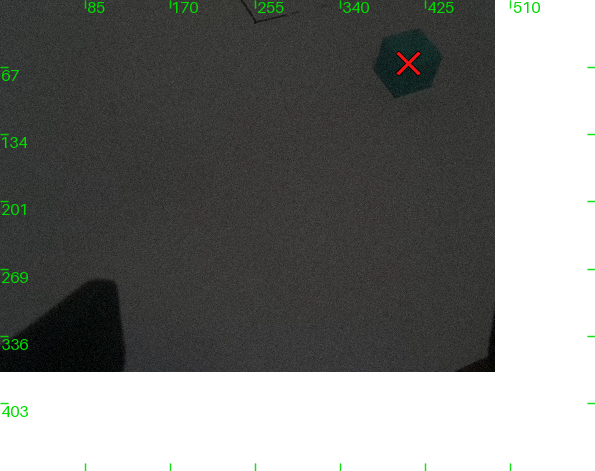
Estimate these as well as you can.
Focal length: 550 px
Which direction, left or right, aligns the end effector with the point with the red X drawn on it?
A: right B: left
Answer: A
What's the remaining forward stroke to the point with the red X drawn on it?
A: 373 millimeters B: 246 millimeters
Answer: A
